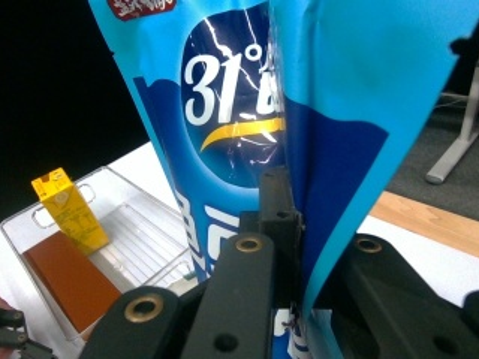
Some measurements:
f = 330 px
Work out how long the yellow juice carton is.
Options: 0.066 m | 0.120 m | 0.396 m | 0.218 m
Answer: 0.120 m
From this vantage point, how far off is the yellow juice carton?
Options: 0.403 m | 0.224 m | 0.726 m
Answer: 0.403 m
